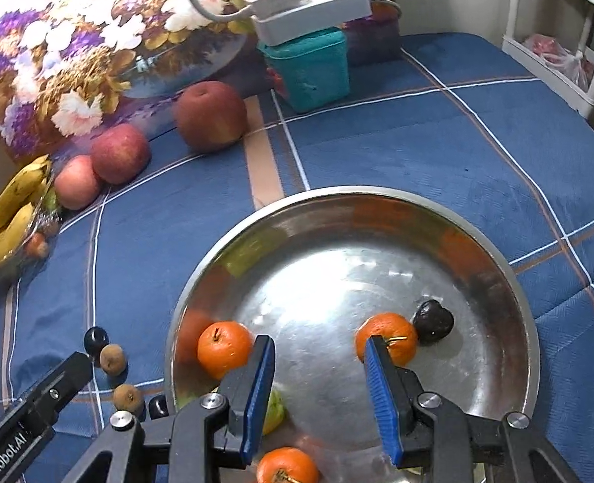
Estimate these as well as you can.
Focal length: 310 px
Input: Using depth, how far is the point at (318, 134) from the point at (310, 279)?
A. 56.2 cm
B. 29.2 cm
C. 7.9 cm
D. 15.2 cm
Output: D. 15.2 cm
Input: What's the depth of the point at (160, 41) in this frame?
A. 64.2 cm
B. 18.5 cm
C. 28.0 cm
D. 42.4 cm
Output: C. 28.0 cm
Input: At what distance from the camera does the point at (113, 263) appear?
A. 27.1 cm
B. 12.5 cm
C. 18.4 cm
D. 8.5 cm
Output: A. 27.1 cm
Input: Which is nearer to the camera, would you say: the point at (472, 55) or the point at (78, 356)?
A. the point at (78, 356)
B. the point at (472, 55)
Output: A. the point at (78, 356)
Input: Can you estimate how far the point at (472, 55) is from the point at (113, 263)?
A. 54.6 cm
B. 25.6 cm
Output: A. 54.6 cm
